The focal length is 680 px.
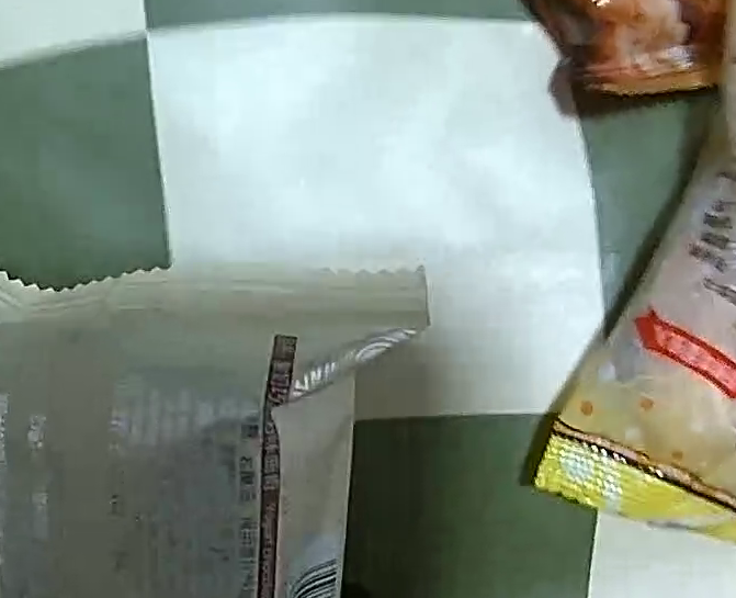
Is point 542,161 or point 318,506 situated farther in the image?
point 542,161

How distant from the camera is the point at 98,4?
0.375ft

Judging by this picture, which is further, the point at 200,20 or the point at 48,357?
the point at 200,20

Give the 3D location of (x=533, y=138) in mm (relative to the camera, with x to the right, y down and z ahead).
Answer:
(31, -29, 119)

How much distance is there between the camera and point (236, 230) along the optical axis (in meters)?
0.115

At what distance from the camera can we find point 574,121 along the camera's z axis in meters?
0.120

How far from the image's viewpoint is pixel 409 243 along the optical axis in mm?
117

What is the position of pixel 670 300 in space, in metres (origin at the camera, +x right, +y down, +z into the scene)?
(0.056, -0.002, 0.116)

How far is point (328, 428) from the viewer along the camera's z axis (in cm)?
8.7

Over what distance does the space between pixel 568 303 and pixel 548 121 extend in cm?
3.3

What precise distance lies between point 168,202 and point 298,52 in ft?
0.118

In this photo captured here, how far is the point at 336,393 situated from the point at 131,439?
27 millimetres

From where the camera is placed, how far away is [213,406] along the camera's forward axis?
3.15 inches

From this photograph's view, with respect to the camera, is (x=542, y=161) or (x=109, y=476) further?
(x=542, y=161)

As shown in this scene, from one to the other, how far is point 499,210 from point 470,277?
0.013 m

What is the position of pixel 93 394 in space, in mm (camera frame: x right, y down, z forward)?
(-34, 12, 79)

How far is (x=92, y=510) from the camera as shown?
77 millimetres

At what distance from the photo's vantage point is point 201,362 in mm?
82

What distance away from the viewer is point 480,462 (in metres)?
0.118

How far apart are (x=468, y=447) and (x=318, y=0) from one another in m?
0.084

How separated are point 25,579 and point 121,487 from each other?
0.064 feet
